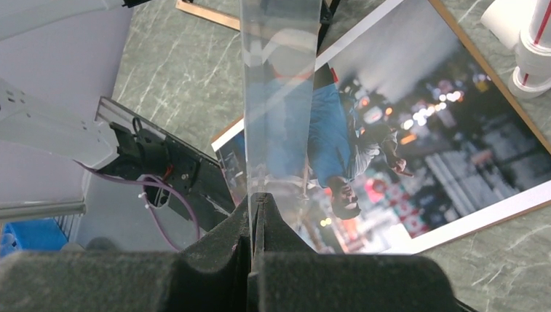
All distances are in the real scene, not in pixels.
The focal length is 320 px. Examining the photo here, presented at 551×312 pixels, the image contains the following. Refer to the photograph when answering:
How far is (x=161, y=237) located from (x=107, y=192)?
226 millimetres

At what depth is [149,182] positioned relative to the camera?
633 mm

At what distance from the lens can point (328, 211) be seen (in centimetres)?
45.1

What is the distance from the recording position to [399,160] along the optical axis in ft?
1.319

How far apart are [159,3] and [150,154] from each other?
346 mm

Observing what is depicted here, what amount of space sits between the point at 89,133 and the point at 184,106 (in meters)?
0.205

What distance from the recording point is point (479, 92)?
14.08 inches

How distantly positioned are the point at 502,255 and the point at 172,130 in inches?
22.65

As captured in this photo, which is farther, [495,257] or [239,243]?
[495,257]

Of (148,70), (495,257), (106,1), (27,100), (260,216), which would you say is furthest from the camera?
(148,70)

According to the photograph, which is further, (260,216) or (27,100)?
(27,100)

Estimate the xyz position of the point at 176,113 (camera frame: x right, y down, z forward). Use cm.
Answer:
(-20.3, -8.7, 64.3)

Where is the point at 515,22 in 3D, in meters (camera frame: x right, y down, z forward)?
(0.155, -0.086, 0.204)

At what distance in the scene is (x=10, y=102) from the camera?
0.356 m

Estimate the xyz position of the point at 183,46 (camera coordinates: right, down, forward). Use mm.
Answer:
(-187, -223, 638)

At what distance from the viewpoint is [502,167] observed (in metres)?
0.344

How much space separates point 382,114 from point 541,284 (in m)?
0.247

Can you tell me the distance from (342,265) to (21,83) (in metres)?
0.848

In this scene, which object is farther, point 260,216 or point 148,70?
point 148,70

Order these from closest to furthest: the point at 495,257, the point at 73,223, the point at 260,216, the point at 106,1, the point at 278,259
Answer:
the point at 278,259
the point at 260,216
the point at 106,1
the point at 495,257
the point at 73,223

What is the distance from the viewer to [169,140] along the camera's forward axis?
25.35 inches

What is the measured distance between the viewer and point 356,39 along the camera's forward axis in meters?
0.439

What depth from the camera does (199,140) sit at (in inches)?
23.84
